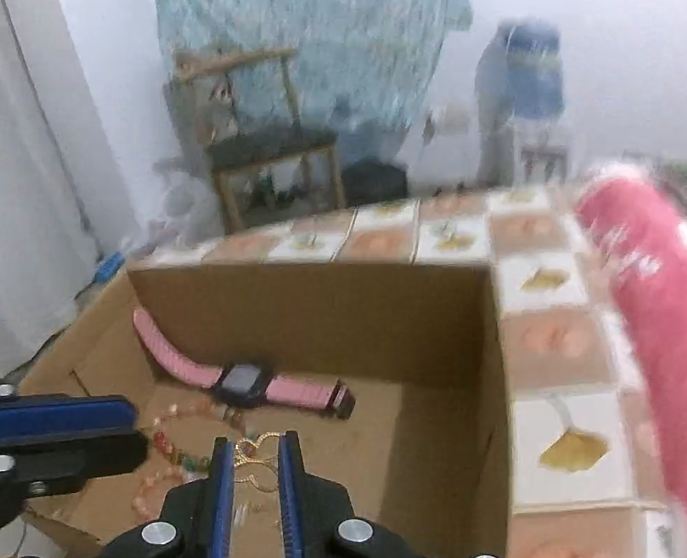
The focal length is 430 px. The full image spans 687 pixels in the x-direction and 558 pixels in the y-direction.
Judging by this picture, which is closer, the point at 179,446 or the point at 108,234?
the point at 179,446

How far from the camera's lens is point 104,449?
111 mm

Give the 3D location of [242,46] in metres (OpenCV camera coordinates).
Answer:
(-0.372, -1.014, 1.644)

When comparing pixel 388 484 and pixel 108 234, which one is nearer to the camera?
pixel 388 484

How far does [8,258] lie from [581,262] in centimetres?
155.7

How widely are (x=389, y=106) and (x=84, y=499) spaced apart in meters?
1.769

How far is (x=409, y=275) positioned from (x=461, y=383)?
0.103 m

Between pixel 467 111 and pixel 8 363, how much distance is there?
78.68 inches

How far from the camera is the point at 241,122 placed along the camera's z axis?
1.751 meters

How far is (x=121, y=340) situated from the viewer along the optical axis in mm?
330

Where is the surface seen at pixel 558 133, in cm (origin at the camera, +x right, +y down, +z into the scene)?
(84.1, -57.4, 146.6)

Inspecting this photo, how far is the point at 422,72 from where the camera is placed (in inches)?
64.16

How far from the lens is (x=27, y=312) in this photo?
121.7cm

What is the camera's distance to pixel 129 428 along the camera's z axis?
0.410ft

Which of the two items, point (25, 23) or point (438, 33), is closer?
point (25, 23)

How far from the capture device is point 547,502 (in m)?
0.240

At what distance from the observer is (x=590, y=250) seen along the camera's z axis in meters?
0.459

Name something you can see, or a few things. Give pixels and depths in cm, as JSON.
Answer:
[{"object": "patterned blue cloth", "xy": [305, 0], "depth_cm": 151.7}, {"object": "pink watch", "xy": [239, 384], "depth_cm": 34.0}, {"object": "wooden chair", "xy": [268, 157], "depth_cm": 122.2}]
